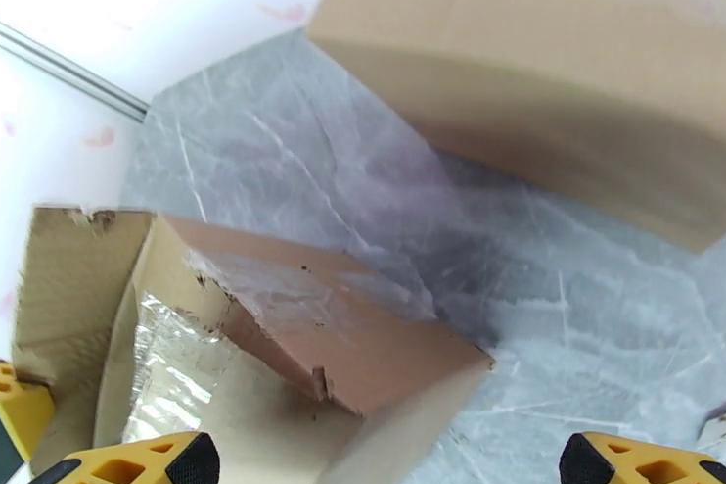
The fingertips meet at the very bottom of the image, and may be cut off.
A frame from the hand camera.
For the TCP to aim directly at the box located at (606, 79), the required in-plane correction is 7.2 centimetres right and 8.4 centimetres up.
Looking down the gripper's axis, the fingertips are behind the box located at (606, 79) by 7.2 centimetres.
